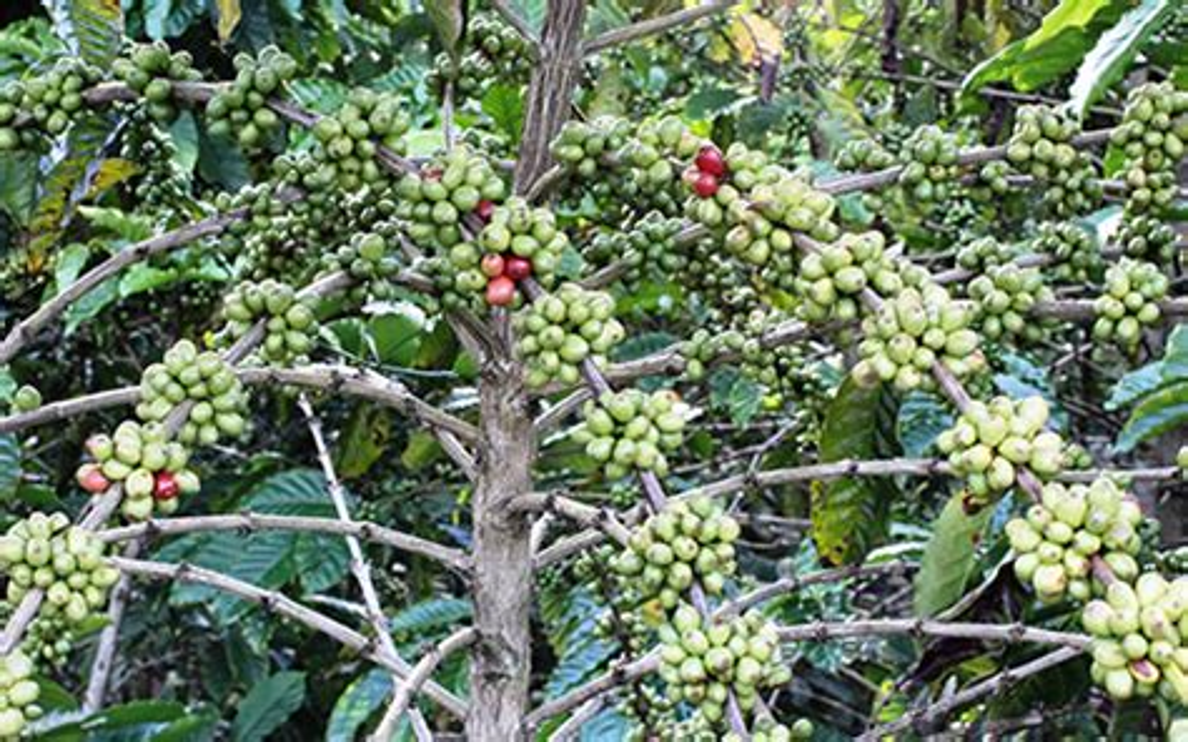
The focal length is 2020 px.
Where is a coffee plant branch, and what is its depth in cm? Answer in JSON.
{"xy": [291, 522], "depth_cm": 88.8}
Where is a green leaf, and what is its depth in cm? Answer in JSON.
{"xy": [850, 495], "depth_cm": 107.4}
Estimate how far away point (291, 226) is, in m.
0.950
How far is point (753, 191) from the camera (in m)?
0.825
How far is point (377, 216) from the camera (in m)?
0.955
